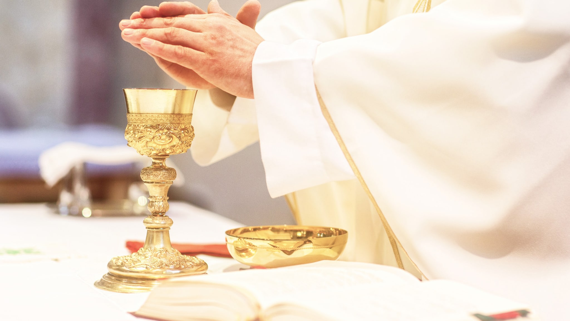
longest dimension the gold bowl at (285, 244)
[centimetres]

14.2 centimetres

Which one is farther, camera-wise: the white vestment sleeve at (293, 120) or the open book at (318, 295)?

the white vestment sleeve

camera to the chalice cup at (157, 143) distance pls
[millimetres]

1099 millimetres

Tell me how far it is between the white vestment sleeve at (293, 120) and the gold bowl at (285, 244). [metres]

0.160 metres

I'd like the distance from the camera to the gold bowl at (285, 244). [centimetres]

108.1 centimetres

